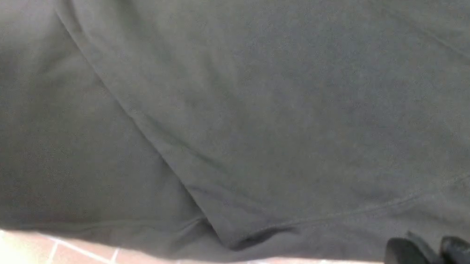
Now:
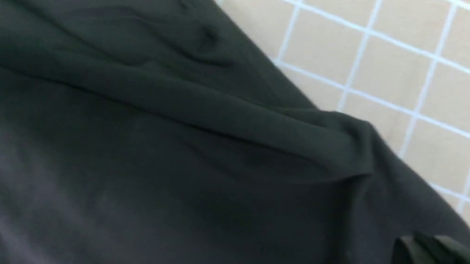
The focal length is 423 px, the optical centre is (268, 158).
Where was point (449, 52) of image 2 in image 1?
out of view
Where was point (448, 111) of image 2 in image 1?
out of view
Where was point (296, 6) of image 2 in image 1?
out of view
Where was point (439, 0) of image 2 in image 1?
out of view
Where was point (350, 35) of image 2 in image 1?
out of view
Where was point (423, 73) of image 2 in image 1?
out of view
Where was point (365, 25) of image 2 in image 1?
out of view
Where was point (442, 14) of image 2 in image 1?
out of view
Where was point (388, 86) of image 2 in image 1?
out of view
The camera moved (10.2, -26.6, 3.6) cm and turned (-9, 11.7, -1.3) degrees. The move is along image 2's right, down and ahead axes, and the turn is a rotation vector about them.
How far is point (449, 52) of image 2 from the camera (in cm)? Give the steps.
Match in image 1: out of view, so can't triangulate
Depth ≈ 27.0 cm
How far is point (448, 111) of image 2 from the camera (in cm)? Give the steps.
Match in image 1: out of view, so can't triangulate
Depth ≈ 27.0 cm
